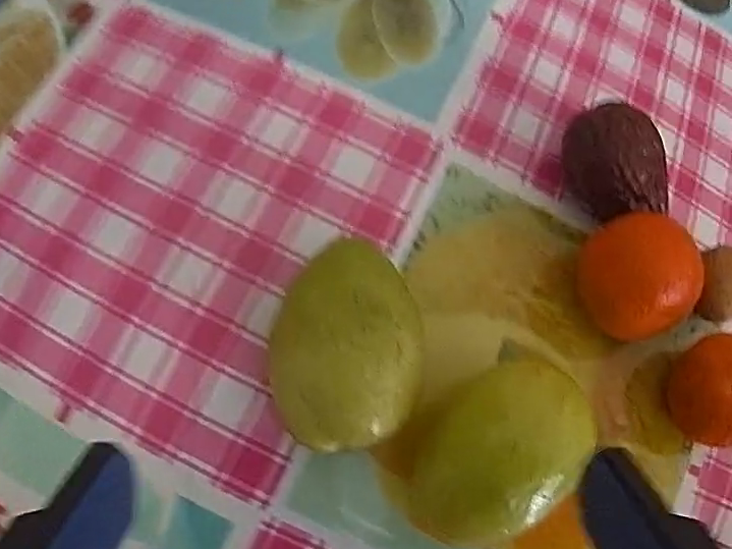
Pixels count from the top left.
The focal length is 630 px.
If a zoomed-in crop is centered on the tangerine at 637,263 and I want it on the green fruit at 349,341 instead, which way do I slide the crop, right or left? left
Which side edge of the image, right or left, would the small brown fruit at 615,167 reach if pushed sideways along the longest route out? left
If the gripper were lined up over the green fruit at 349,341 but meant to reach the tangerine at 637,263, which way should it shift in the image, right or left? right
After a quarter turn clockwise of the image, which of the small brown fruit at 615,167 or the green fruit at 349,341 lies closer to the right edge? the small brown fruit
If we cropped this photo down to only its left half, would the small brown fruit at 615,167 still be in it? no
